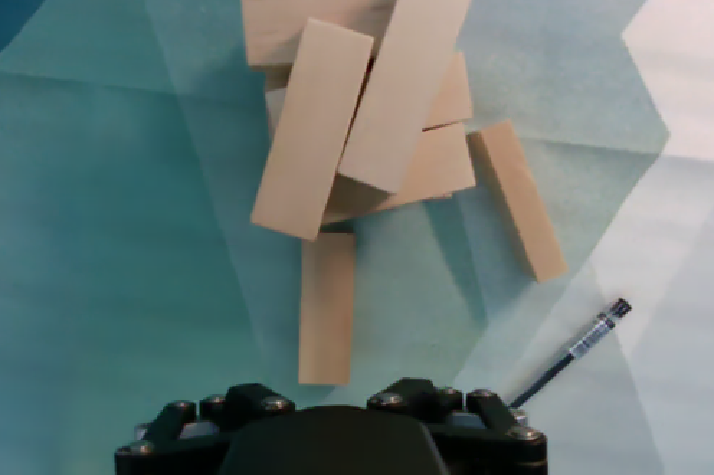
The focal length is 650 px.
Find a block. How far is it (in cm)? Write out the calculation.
Location: (497, 153)
Edge pixels: (488, 128), (547, 278)
Span in pixels = √((547 - 488)² + (278 - 128)²) = 161 px
Physical span ≈ 8.0 cm
Depth = focal length · physical span / span in pixels = 650 · 8.0 / 161 = 32.3 cm
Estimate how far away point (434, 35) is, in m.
0.240
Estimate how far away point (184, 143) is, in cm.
33.2
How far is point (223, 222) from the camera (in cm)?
33.9
